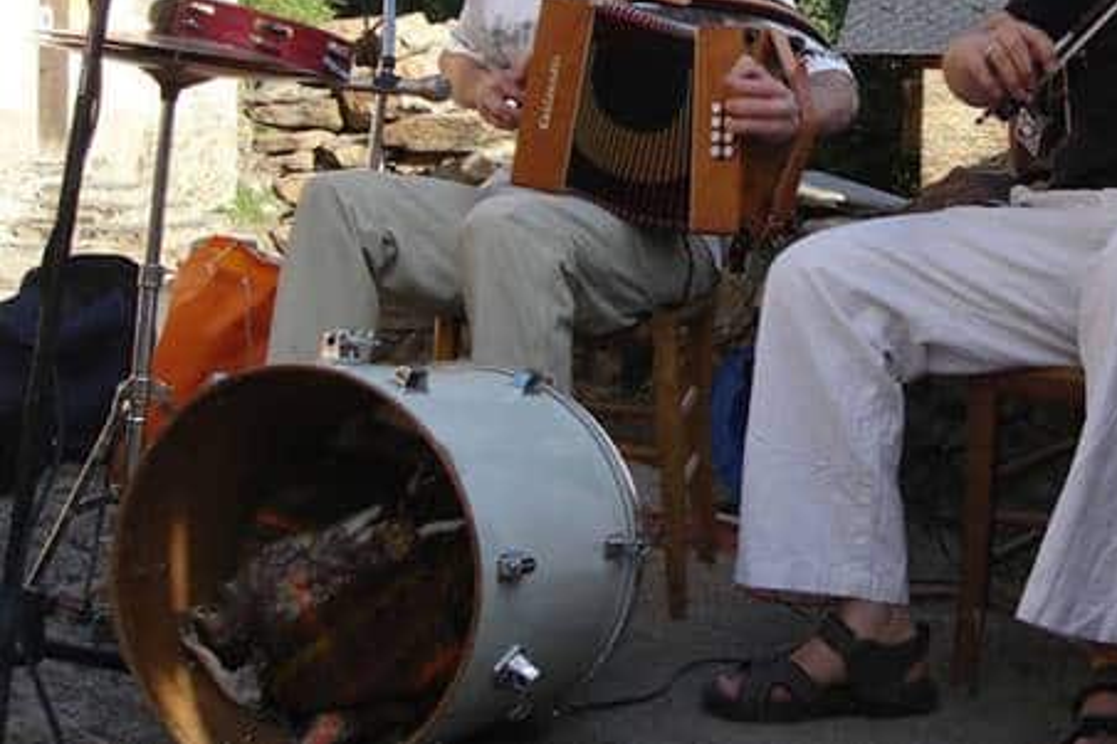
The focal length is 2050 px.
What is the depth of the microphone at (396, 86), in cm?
359.0
